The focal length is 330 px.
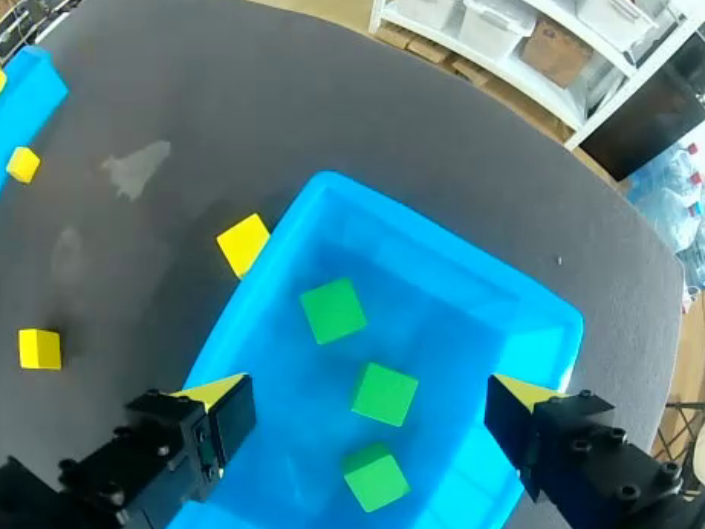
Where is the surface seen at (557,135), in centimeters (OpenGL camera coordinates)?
(92.9, 60.7, -118.6)

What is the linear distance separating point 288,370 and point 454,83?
0.29m

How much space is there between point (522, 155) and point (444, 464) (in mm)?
264

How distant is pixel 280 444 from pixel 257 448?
16 mm

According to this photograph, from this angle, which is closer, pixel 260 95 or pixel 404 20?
pixel 260 95

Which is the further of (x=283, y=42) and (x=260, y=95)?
(x=283, y=42)

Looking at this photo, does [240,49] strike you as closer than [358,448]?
No

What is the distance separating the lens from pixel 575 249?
9.19 inches

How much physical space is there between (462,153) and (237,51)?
25.4 cm

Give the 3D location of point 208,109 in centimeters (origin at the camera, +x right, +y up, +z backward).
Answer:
(-13.3, 13.9, -24.8)

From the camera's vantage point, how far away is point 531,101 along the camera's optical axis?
4.025 feet

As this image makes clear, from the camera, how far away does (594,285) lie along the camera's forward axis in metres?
0.23

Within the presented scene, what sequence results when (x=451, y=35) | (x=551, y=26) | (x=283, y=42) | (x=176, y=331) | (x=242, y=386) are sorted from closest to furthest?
(x=242, y=386), (x=176, y=331), (x=283, y=42), (x=551, y=26), (x=451, y=35)

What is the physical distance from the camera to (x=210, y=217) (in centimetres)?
22.0

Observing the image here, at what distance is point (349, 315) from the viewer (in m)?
0.17

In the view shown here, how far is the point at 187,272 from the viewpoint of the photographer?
0.21 metres

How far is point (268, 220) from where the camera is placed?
222 millimetres

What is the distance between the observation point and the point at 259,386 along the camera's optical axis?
0.19m

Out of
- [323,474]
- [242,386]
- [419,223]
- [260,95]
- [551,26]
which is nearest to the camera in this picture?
[242,386]

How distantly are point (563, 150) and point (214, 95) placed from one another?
34.6 centimetres

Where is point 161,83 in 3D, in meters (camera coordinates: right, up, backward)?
(-0.206, 0.188, -0.257)

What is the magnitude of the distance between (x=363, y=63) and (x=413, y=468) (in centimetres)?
34.3

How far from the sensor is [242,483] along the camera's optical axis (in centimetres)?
16.6
